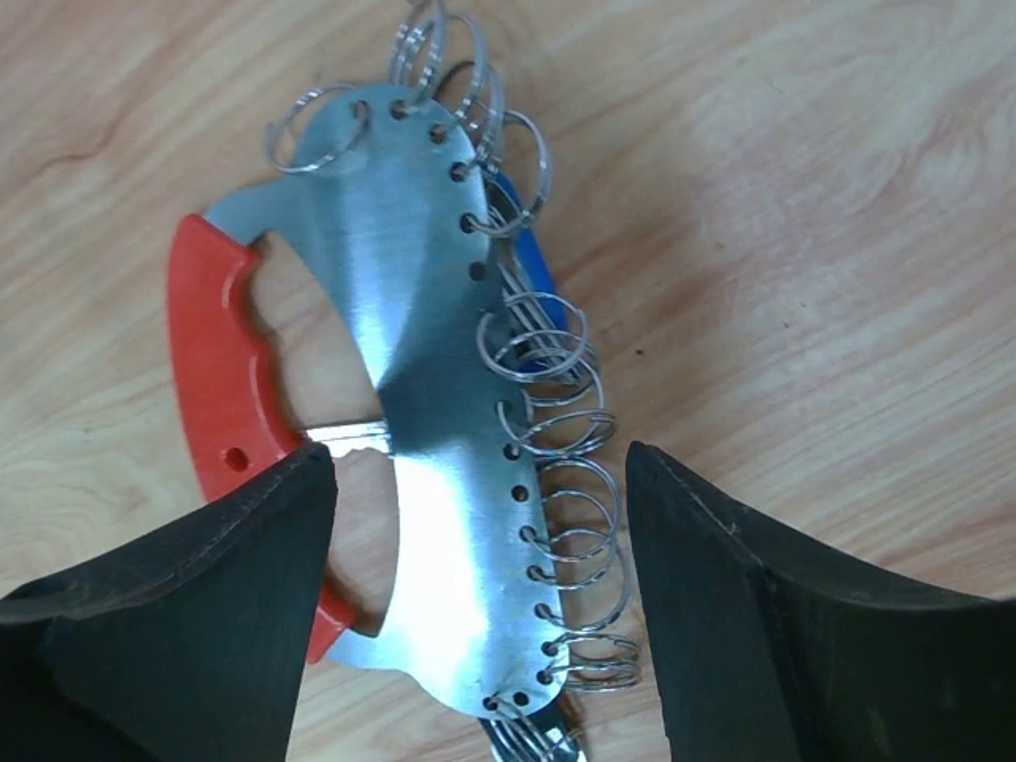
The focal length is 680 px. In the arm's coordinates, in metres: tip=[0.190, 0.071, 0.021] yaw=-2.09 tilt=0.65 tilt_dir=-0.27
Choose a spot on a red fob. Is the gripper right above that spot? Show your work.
Red fob: at (211, 351)
Going straight down, the gripper lands at: (463, 444)
Offset right in the image ≈ -0.063 m
Offset up in the image ≈ 0.021 m
Image right, in the arm's axes = (cos(yaw), sin(yaw)) = (cos(-2.09), sin(-2.09)) = (-0.496, -0.868)
Image up, in the arm's axes = (-sin(yaw), cos(yaw)) = (0.868, -0.496)
Move = offset right * image right + offset up * image up = -0.063 * (-0.496, -0.868) + 0.021 * (0.868, -0.496) = (0.049, 0.044) m
Goal = tip + move = (0.190, 0.071) + (0.049, 0.044) = (0.239, 0.115) m
Distance to move = sqrt(0.049^2 + 0.044^2) = 0.066 m
Lined up (within 0.02 m)? 0.066 >= 0.02, so no
